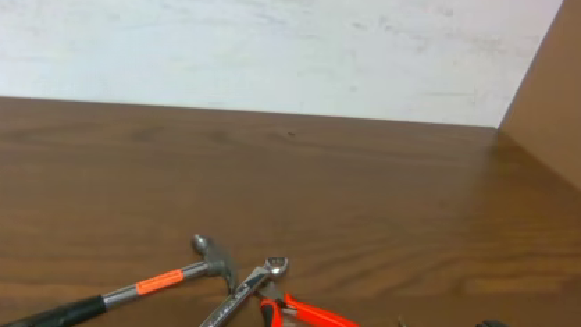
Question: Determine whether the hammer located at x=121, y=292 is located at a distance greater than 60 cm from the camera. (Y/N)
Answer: N.

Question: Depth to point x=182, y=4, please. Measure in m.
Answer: ~0.532 m.

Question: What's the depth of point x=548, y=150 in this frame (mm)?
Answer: ~650 mm.

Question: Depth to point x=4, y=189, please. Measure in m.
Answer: ~0.382 m.

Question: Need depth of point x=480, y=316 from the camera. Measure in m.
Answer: ~0.361 m.

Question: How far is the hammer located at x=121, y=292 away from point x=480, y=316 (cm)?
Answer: ~27.5 cm.

